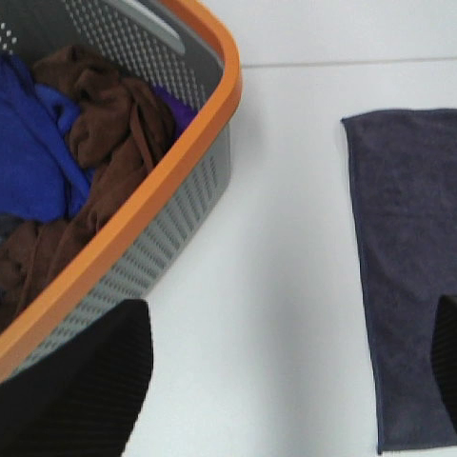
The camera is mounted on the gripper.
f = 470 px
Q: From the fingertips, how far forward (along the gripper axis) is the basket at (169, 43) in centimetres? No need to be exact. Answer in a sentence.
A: Along where the gripper points, the separation between its tips and the basket at (169, 43) is 29 centimetres.
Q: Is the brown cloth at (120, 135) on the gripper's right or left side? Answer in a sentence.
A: Relative to my fingers, the brown cloth at (120, 135) is on my left.
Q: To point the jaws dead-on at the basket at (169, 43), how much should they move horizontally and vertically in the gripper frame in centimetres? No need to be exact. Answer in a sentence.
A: In the plane normal to the approach direction, the tool must move to align with the basket at (169, 43) by 9 centimetres to the left and 6 centimetres up.
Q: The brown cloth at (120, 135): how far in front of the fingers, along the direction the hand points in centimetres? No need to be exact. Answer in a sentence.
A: Counting only the direction the gripper points, the brown cloth at (120, 135) is ahead of the jaw tips by 29 centimetres.
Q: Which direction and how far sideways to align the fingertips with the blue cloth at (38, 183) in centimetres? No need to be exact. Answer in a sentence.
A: Lining my fingers up with the blue cloth at (38, 183) takes a sideways move of 20 centimetres to the left.
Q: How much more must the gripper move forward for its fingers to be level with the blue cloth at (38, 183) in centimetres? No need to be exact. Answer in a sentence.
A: Ignoring sideways offset, the blue cloth at (38, 183) is ahead of the fingertips along the gripper's pointing direction by 27 centimetres.
